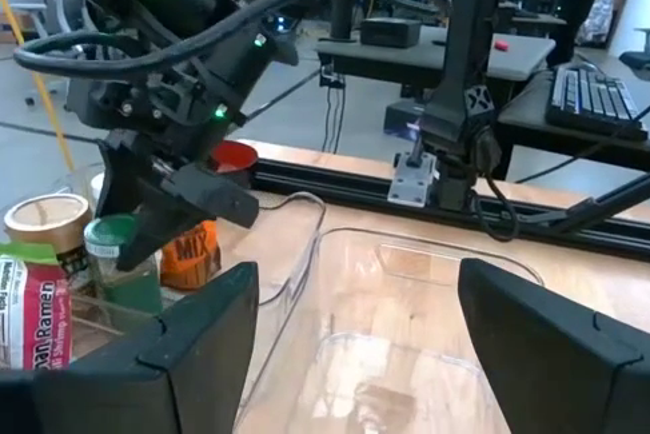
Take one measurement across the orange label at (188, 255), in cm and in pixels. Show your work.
Physical size ≈ 5.5 cm
Opposite edges: (163, 255), (219, 255)
Size in the image = 219 − 163 = 56 px
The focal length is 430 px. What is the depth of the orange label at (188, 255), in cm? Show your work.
Depth = focal length × physical size ÷ size in the image = 430 × 5.5 ÷ 56 = 42.2 cm
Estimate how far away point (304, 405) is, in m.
0.330
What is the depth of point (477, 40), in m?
0.478
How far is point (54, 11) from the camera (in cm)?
333.8
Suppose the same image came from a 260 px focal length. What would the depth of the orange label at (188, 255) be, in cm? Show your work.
Depth = focal length × physical size ÷ size in the image = 260 × 5.5 ÷ 56 = 25.5 cm
